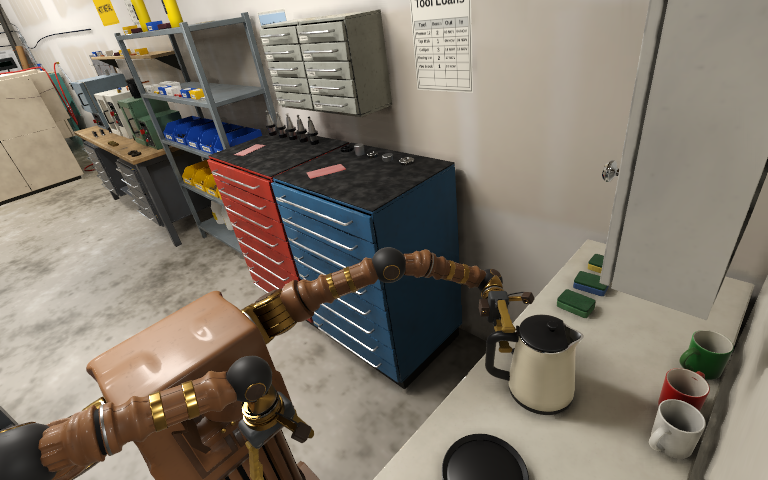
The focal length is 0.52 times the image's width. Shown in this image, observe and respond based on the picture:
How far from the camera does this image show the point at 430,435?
97.8cm

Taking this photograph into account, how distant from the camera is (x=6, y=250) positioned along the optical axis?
4.386 meters

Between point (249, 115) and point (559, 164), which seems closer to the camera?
point (559, 164)

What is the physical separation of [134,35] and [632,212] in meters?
3.326

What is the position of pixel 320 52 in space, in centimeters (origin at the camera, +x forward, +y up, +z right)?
(180.7, 83.4, -28.2)

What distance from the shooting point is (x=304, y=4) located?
2140 millimetres

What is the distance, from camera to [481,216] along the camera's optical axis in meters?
1.965

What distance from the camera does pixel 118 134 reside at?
4.248 m

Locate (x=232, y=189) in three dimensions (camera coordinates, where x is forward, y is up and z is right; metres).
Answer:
(2.433, 0.302, -0.907)

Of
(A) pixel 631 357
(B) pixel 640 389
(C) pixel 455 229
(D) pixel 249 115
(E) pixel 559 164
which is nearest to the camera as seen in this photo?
(B) pixel 640 389

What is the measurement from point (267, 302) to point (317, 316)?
1.422 metres

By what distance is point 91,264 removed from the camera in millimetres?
3853

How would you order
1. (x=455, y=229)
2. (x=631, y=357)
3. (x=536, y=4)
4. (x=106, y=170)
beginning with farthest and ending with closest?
(x=106, y=170)
(x=455, y=229)
(x=536, y=4)
(x=631, y=357)

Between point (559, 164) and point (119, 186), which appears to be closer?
point (559, 164)

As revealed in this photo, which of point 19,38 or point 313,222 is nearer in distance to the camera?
point 313,222

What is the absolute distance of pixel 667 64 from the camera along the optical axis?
1.594ft

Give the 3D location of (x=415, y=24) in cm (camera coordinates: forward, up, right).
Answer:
(172.5, 91.5, 13.4)

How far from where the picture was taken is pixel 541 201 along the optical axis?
169.8 cm

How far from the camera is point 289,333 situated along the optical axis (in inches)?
105.10

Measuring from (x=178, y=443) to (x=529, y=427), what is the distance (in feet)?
2.576

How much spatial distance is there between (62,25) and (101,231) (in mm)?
3490

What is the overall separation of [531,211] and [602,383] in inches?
34.44

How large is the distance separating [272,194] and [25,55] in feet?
33.811
